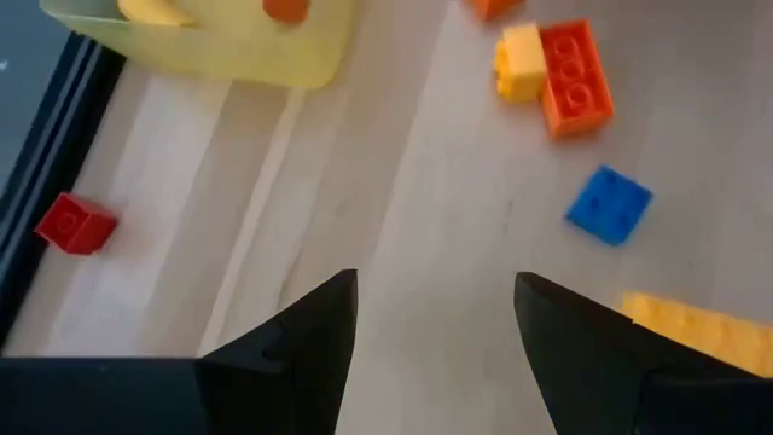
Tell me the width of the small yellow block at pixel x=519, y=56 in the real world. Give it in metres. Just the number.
0.030
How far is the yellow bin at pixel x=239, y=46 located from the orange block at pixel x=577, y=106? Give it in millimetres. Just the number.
198
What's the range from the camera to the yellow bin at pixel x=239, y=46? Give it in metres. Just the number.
0.226
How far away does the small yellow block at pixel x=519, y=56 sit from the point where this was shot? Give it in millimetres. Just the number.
223
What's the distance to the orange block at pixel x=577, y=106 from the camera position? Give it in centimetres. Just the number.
22.1
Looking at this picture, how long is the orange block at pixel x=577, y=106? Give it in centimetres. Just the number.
6.6
